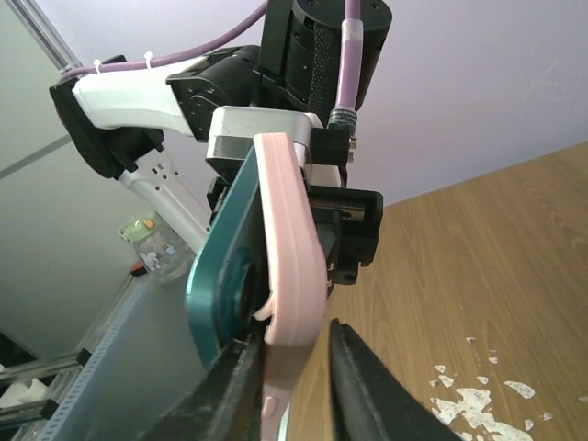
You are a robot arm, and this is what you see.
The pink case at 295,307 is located 2.1 centimetres from the end effector's fingertips.
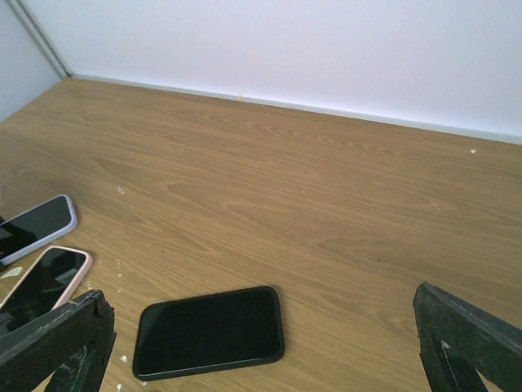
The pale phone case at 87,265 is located 38.6 centimetres from the end effector's fingertips.
